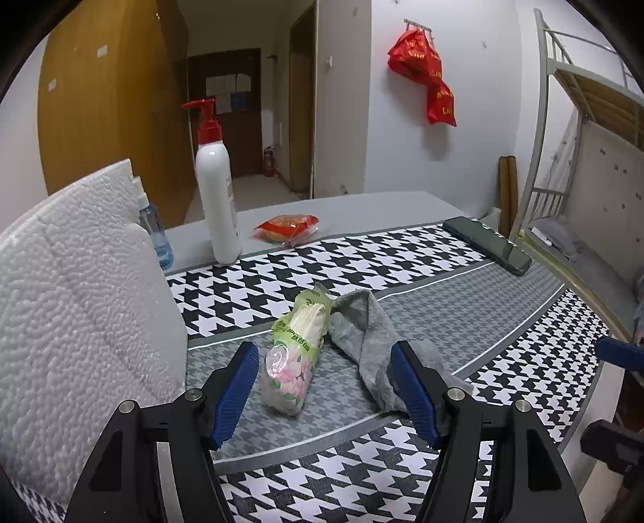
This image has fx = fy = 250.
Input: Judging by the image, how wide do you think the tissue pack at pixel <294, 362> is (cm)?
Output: 3.4 cm.
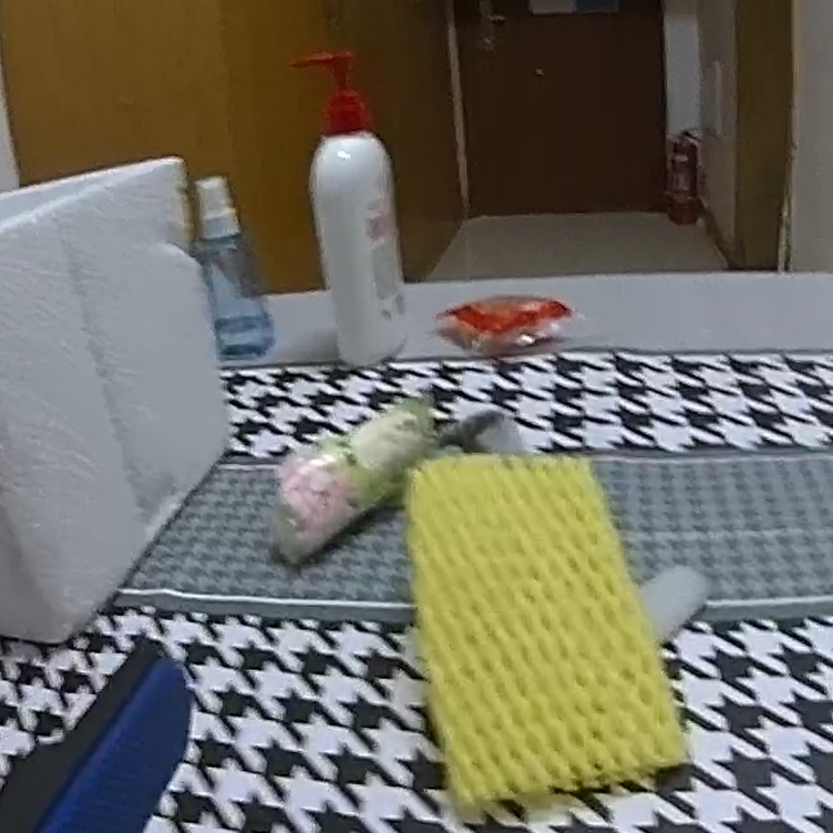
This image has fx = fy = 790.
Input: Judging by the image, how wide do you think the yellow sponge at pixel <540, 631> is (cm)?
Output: 7.0 cm.
